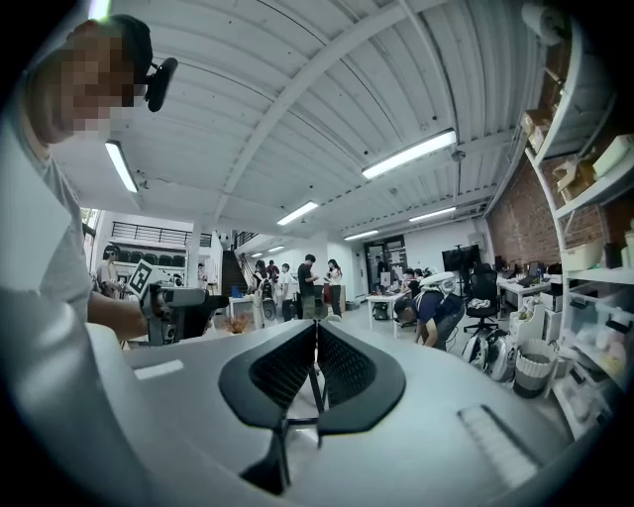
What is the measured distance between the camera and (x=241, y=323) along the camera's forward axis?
40.08 inches

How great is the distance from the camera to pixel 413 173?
2.073 meters

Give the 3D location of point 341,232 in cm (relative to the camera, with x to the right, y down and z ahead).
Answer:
(89.4, -59.4, 534.1)

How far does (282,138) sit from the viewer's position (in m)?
1.651

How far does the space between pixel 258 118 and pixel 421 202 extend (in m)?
4.055

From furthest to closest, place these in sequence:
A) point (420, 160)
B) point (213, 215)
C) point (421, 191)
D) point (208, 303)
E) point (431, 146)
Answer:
point (213, 215), point (421, 191), point (420, 160), point (431, 146), point (208, 303)

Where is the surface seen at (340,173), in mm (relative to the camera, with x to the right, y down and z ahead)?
(414, -1306, 2438)

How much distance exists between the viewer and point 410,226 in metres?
4.754

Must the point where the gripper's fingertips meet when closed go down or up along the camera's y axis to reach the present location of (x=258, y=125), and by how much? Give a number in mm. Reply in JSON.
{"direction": "up", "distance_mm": 1493}

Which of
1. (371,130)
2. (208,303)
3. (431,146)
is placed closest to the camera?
(208,303)

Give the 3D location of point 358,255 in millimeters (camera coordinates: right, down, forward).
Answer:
(1568, 277, 5525)

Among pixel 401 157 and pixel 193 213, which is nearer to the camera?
pixel 401 157

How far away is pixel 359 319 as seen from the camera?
3.788 meters

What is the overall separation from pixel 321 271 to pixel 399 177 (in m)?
3.626

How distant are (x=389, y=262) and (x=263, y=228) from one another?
14.625 ft

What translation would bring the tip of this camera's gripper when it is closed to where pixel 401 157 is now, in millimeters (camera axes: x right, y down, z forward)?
(1029, -1142, 1390)

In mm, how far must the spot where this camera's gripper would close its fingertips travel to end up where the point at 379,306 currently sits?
4071

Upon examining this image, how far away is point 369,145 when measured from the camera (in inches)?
70.19

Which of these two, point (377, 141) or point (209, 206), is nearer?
point (377, 141)

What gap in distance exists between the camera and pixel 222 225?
3774 millimetres

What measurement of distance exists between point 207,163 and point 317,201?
7.636 feet

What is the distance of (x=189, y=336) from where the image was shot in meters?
0.215

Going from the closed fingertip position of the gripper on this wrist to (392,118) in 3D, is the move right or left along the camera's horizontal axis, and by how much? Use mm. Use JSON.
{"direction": "right", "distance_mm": 908}

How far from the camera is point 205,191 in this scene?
254.3 cm

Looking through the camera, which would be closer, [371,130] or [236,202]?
[371,130]

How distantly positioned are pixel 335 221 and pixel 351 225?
2.426ft

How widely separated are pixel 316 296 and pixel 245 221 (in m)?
3.086
